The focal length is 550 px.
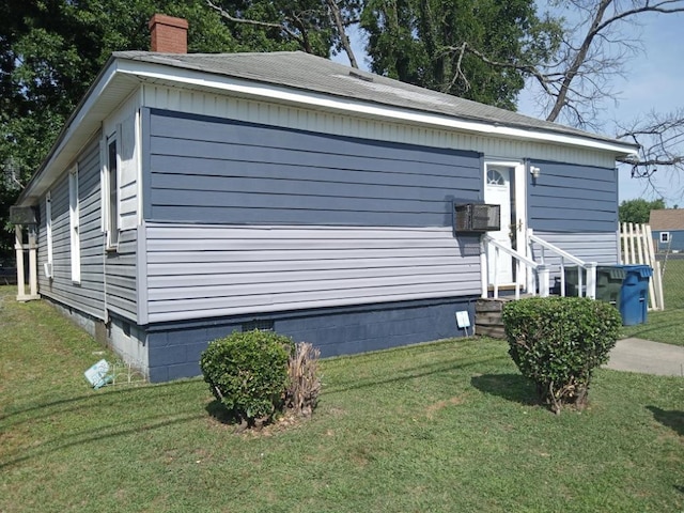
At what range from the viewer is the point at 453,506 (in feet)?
10.1

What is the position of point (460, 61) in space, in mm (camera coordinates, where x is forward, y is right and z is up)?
(23781, 5127, 8468)

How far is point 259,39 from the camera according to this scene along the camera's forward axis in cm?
2198

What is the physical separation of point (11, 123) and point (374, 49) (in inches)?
649

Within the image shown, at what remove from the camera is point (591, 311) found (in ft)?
13.8

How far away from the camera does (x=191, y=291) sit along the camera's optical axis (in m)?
5.80

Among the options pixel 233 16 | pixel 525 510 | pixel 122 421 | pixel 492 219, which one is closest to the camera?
pixel 525 510

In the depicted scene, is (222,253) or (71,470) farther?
(222,253)

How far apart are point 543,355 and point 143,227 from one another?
3934mm

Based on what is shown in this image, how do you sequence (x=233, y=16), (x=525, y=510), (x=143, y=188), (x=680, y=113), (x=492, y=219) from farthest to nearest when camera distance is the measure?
(x=233, y=16) > (x=680, y=113) > (x=492, y=219) > (x=143, y=188) > (x=525, y=510)

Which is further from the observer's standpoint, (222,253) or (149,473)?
(222,253)

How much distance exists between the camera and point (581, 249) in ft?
32.3

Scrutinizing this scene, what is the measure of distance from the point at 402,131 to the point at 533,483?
5238 millimetres

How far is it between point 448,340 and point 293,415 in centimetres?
396

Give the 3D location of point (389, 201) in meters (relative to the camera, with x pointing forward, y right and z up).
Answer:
(7.42, 0.64, 0.75)

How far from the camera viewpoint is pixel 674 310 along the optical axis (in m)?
10.3

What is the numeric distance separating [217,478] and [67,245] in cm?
853

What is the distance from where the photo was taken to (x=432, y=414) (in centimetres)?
452

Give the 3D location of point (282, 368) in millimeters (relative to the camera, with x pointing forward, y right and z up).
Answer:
(4043, -438, -824)

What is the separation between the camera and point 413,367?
6.14 meters

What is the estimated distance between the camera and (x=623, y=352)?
6.71 metres

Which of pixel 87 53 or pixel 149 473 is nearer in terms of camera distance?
pixel 149 473

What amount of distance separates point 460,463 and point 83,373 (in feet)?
14.6
